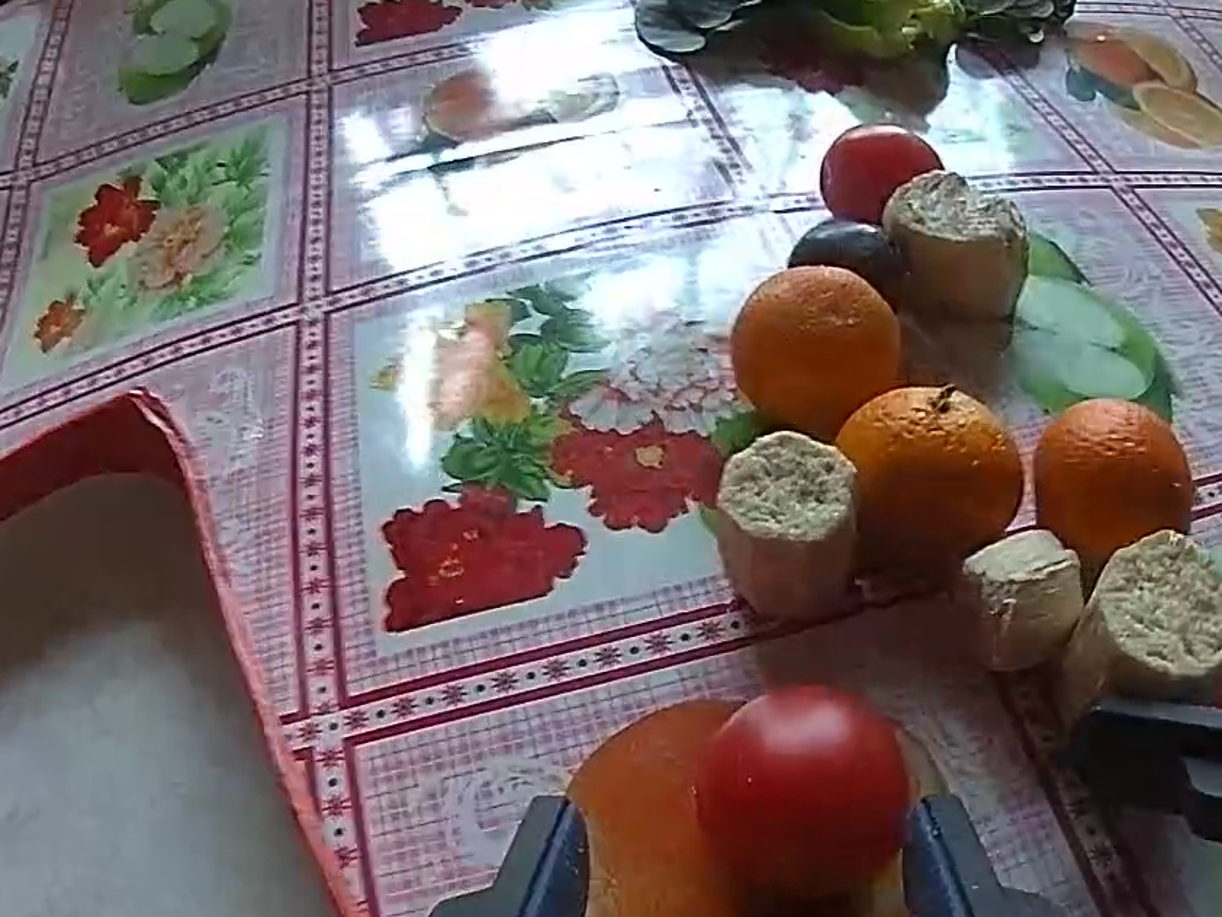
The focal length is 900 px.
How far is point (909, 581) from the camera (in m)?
0.170
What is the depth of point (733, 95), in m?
0.264
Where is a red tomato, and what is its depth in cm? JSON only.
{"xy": [806, 788], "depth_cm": 12.1}
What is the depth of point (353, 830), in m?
0.139
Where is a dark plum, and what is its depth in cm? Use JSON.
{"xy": [849, 254], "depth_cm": 19.1}
